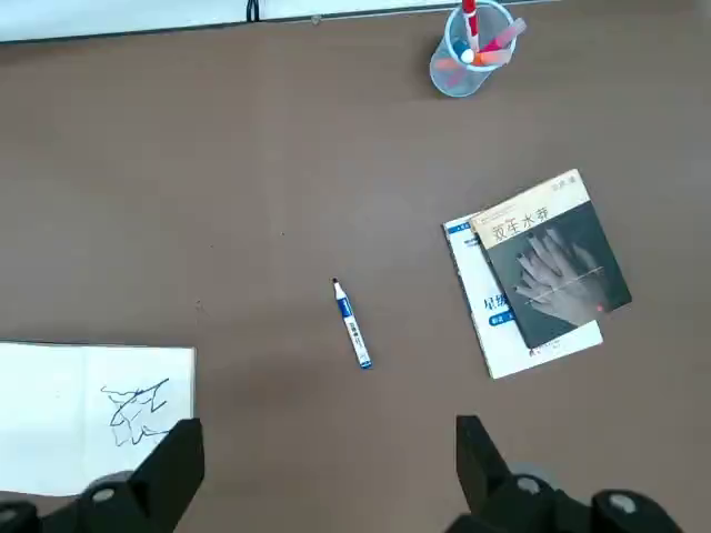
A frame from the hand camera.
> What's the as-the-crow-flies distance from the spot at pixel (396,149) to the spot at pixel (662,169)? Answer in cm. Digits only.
39.9
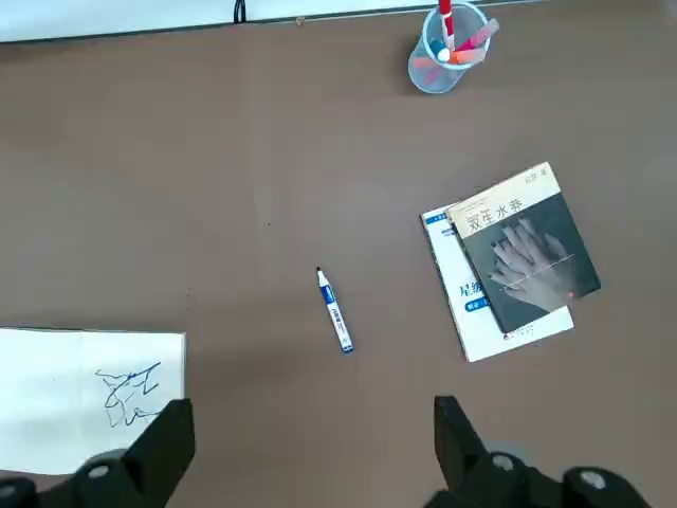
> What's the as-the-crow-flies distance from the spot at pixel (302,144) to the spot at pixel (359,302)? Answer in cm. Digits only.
25.4
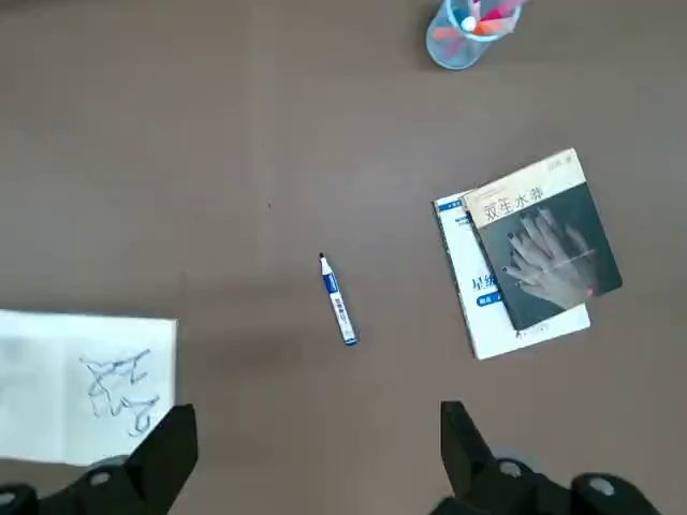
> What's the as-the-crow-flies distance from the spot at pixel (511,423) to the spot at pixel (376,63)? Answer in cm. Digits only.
55.5
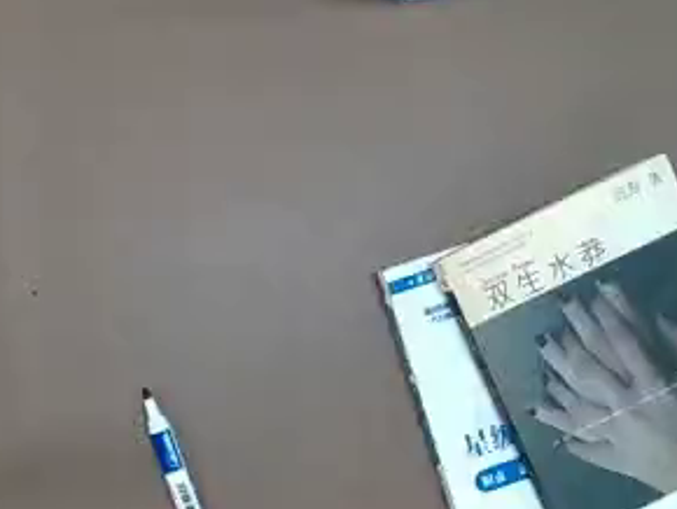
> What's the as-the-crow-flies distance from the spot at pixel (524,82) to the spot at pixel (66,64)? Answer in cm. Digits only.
31.0
